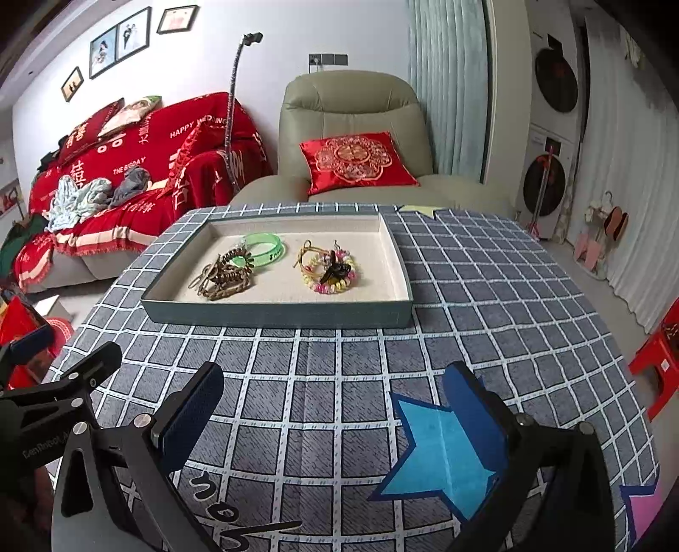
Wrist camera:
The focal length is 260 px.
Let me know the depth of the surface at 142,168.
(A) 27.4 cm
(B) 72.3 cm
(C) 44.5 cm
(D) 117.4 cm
(D)
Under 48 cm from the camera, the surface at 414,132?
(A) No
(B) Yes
(A)
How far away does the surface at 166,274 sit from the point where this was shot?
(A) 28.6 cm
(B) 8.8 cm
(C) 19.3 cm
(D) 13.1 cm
(A)
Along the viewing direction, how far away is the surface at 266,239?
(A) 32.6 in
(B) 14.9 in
(B)
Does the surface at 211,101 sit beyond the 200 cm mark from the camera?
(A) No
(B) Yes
(A)
